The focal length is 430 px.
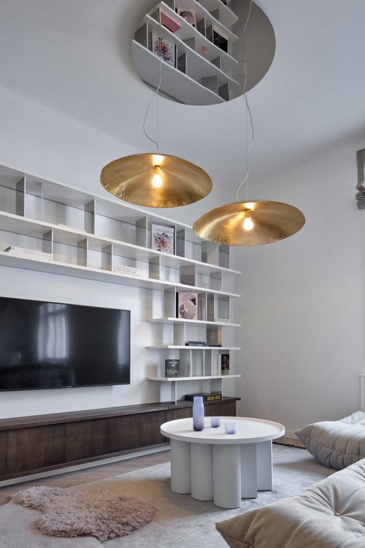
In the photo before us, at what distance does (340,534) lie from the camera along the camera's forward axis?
131 centimetres

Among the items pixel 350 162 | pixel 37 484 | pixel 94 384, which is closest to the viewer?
pixel 37 484

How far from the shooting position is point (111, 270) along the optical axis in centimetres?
378

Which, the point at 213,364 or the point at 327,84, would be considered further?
the point at 213,364

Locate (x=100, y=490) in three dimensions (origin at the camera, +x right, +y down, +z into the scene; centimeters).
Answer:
(-53, 140, 279)

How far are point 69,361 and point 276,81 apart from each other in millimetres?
2788

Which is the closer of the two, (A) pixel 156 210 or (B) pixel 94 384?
(B) pixel 94 384

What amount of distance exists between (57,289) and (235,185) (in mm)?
2788

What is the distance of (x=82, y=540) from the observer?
82.1 inches

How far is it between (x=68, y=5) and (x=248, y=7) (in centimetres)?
113

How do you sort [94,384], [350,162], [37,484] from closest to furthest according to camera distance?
[37,484], [94,384], [350,162]

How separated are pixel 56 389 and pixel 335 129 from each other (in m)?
3.46

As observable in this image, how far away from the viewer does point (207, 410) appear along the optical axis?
4.45 metres

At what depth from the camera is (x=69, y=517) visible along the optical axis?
2299mm

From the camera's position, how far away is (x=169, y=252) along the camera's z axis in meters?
4.43

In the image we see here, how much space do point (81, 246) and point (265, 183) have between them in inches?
102

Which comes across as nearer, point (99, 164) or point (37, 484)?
point (37, 484)

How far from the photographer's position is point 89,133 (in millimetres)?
4066

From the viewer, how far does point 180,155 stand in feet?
15.3

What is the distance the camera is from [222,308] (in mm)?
5227

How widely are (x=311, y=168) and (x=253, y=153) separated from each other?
72cm

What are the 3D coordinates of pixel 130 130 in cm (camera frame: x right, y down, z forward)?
(-50, -138, 412)

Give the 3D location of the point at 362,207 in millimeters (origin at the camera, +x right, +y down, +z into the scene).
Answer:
(1791, -659, 4270)
